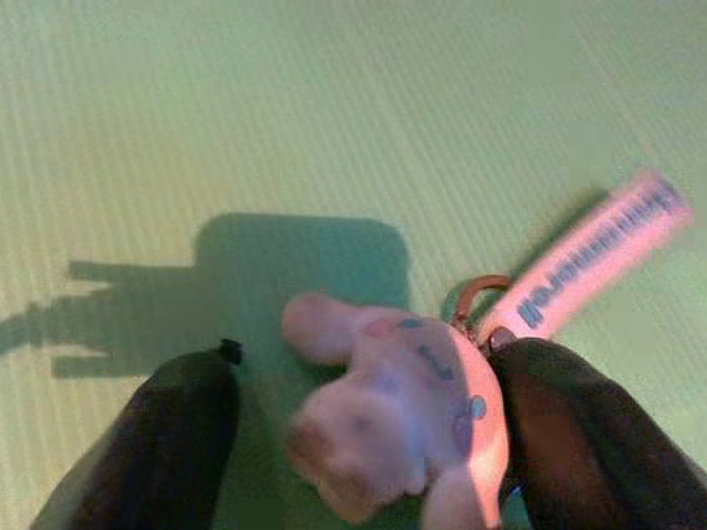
### Which way would you flick the pink printed strap seen at x=636, y=221, left or right from the camera's view, to widen its gap to the pale pink plush charm seen at x=411, y=425?
Right.

### If the arm must stay on the far side of the pale pink plush charm seen at x=411, y=425 from the pink printed strap seen at x=636, y=221, which side of the pale pink plush charm seen at x=411, y=425 should it be on, left or right?
Left.

### Does the pink printed strap seen at x=636, y=221 fail to be nearer the camera than the pale pink plush charm seen at x=411, y=425?
Yes.

